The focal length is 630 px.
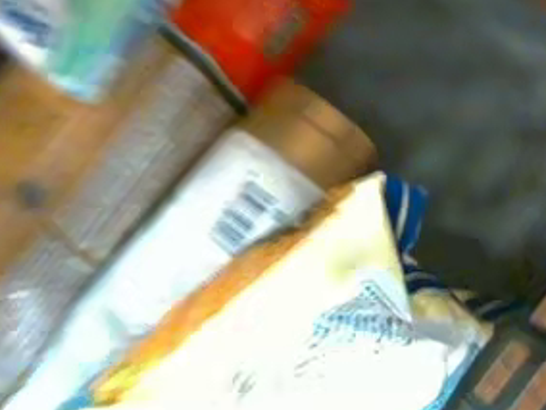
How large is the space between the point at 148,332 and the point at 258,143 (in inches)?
3.00

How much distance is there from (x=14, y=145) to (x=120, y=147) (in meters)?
0.037

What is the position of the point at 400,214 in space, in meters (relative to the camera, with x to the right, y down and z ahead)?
(0.039, 0.003, 0.191)

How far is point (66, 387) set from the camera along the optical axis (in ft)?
0.721

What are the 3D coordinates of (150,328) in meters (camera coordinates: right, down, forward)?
(-0.043, 0.043, 0.220)

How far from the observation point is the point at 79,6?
193 millimetres

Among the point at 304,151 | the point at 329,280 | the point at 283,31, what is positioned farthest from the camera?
the point at 283,31

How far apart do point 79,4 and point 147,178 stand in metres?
0.061

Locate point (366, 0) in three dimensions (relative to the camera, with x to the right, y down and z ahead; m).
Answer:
(0.039, -0.086, 0.262)

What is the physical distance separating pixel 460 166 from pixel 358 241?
0.102m

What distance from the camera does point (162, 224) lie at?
0.221 metres

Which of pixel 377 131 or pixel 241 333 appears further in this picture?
pixel 377 131

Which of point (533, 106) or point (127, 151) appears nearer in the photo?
point (127, 151)

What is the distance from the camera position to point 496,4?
0.264 metres

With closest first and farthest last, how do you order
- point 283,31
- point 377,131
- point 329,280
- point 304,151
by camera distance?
point 329,280
point 304,151
point 283,31
point 377,131

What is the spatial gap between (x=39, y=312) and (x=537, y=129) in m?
0.212

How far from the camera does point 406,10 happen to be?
264mm

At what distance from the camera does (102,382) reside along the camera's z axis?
218 mm

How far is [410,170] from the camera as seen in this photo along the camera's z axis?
264 mm

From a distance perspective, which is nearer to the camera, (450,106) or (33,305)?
(33,305)

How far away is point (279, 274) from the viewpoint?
0.614ft

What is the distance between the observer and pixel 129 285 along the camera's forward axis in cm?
22.1
